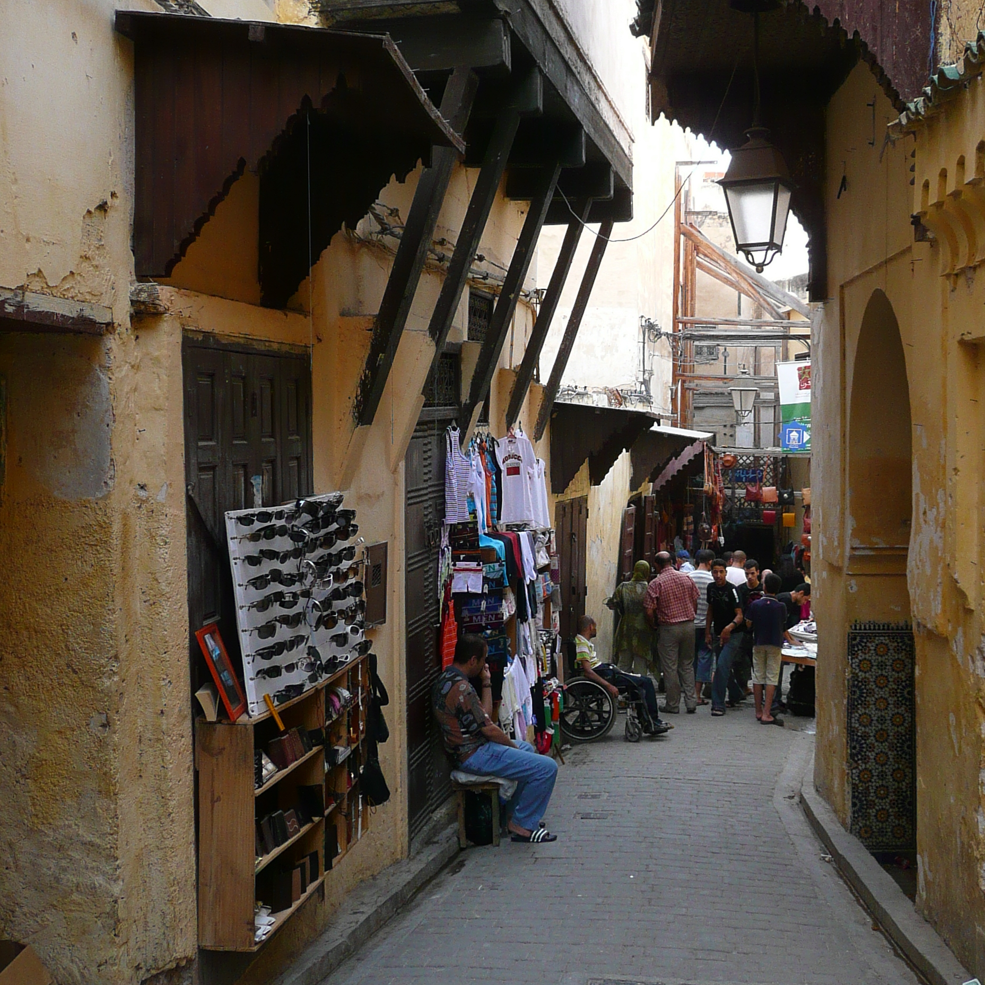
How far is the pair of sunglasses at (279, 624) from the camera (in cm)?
529.7
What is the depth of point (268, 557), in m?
5.379
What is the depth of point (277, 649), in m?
5.336
